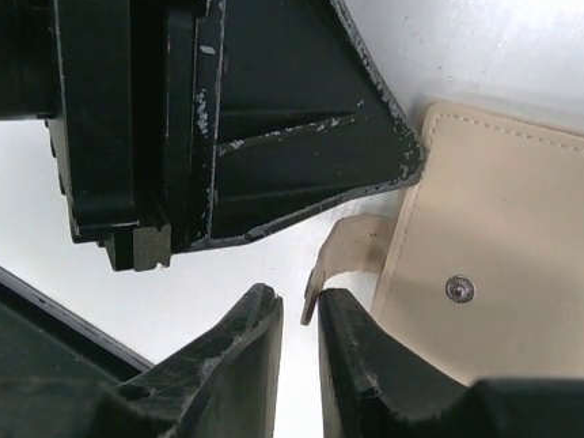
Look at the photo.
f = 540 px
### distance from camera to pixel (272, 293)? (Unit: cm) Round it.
Estimated at 14 cm.

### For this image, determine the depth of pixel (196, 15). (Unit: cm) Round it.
Looks like 9 cm.

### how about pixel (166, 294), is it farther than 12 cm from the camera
yep

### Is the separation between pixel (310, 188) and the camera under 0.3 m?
yep

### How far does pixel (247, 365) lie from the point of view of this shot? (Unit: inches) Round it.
Somewhere near 3 in.

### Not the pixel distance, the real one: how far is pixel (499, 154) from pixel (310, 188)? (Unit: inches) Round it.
Around 2 in, point to point.

